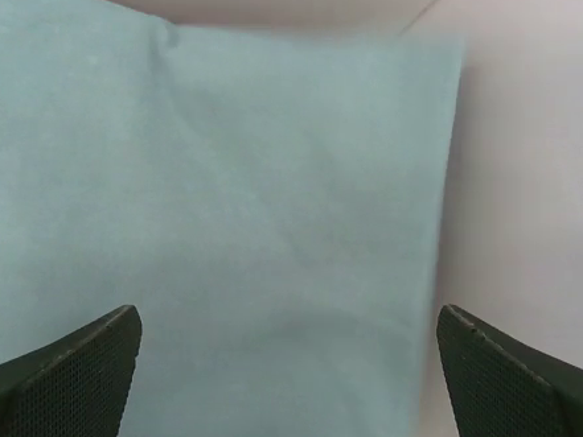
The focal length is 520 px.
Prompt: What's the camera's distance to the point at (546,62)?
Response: The camera is 21 centimetres from the point at (546,62).

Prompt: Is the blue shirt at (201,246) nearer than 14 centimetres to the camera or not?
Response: nope

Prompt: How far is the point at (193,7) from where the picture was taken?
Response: The point at (193,7) sits about 27 centimetres away.

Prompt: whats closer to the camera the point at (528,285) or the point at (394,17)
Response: The point at (528,285) is the nearer one.

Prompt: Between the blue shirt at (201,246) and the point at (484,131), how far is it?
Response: The distance is about 14 centimetres.

